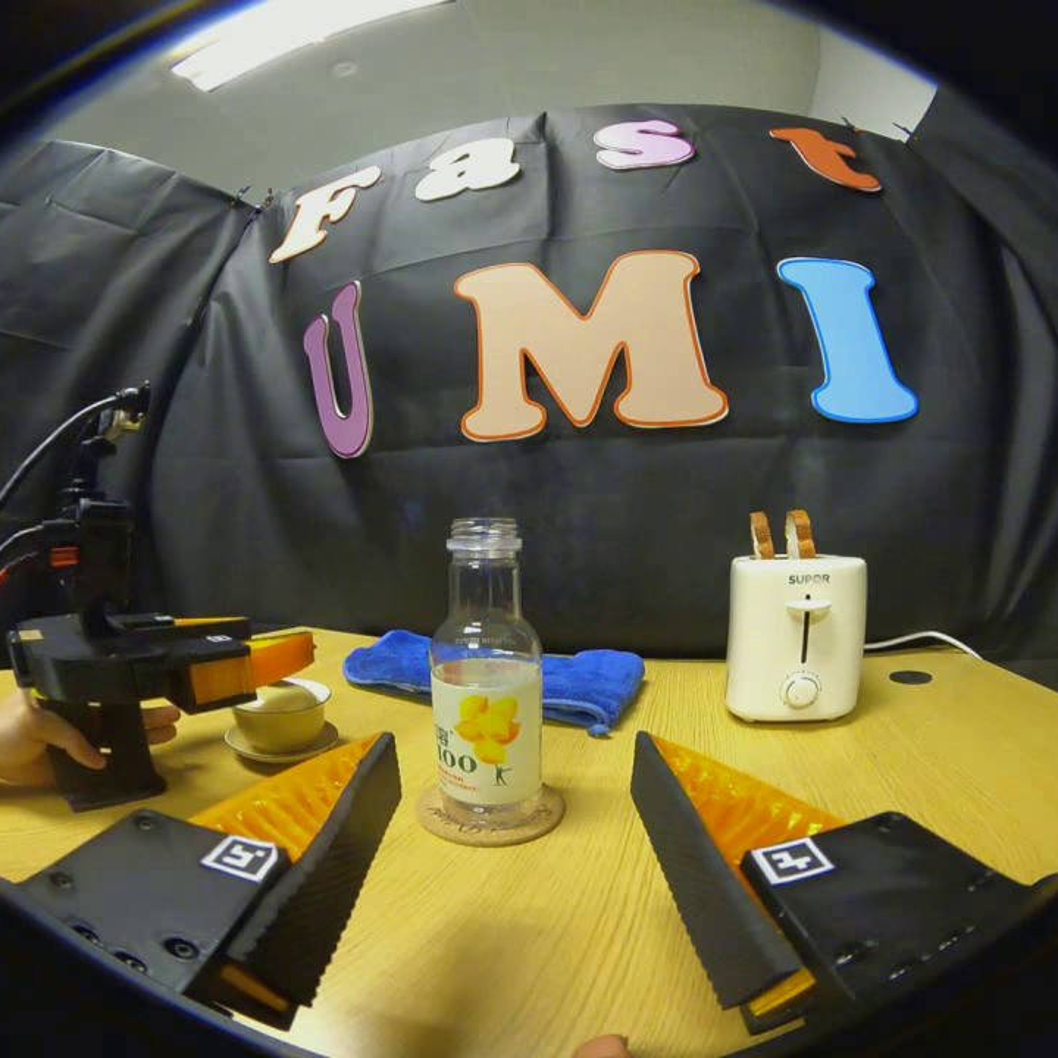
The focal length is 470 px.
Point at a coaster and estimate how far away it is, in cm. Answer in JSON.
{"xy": [470, 835], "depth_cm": 23.8}
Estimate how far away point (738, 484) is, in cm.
60.3
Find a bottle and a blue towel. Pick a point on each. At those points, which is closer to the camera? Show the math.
Bottle: pixel (484, 648), depth ≈ 24.7 cm
Blue towel: pixel (594, 678), depth ≈ 49.0 cm
Depths: 24.7 < 49.0
Closer to the camera: bottle
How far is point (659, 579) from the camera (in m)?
0.655
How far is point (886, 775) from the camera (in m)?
0.242
